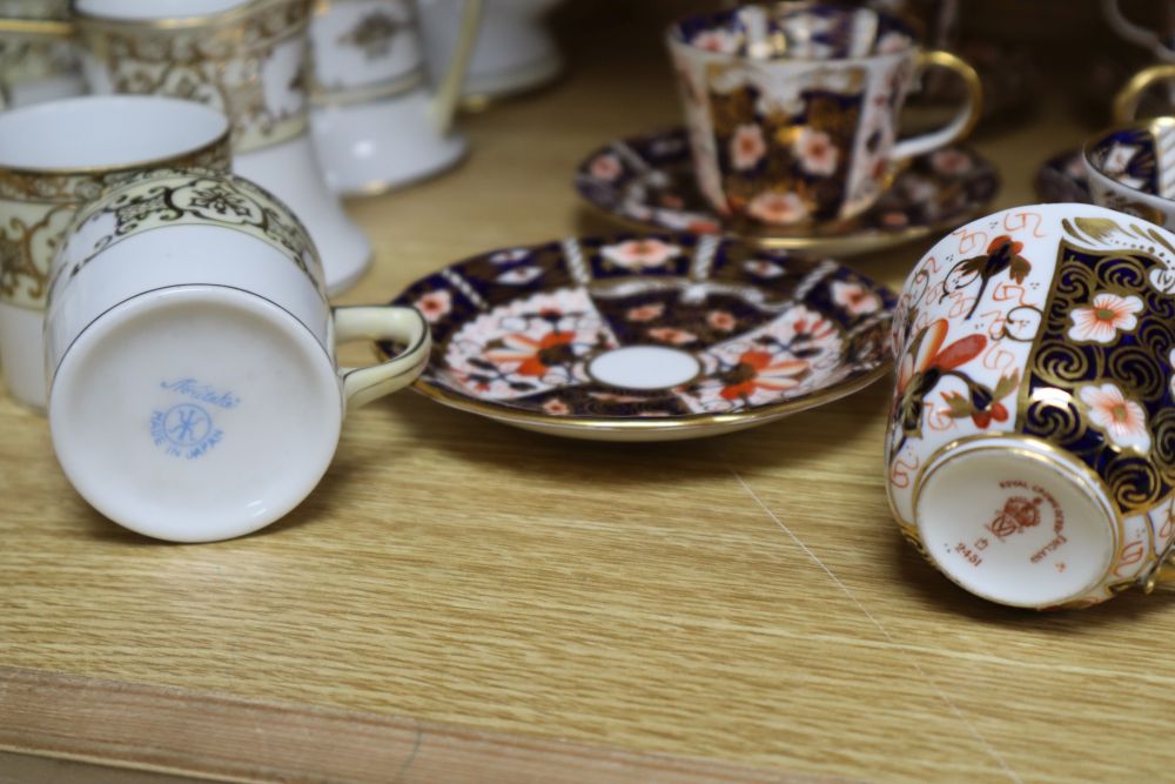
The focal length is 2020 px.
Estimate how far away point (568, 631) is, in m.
0.41
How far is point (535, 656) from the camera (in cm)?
40.7
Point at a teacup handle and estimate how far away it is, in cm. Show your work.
Pixel: (959, 118)
Opposite edges: (922, 154), (964, 60)
Span in pixels = sqrt((964 - 922)^2 + (154 - 60)^2) = 103 px
True span: about 2.9 cm
Distance = focal length * true span / span in pixels = 2020 * 2.9 / 103 = 56.9 cm
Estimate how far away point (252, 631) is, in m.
0.41
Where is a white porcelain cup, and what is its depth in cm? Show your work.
Pixel: (203, 356)
Opposite edges: (172, 173), (232, 536)
Span in pixels = sqrt((232 - 172)^2 + (536 - 173)^2) = 368 px
True span: about 7.8 cm
Distance = focal length * true span / span in pixels = 2020 * 7.8 / 368 = 42.8 cm
